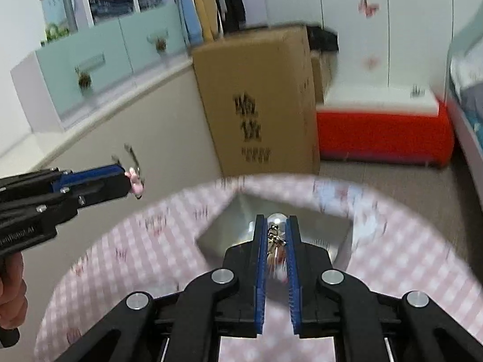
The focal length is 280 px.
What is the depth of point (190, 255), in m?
0.334
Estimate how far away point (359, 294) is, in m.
0.067
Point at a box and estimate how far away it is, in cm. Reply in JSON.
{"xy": [323, 61], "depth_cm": 141.6}
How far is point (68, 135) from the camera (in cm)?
66.2
